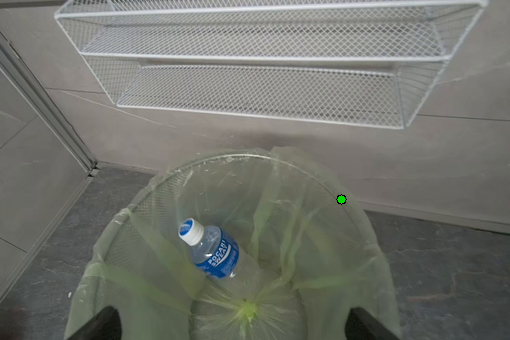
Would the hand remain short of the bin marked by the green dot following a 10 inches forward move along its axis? Nope
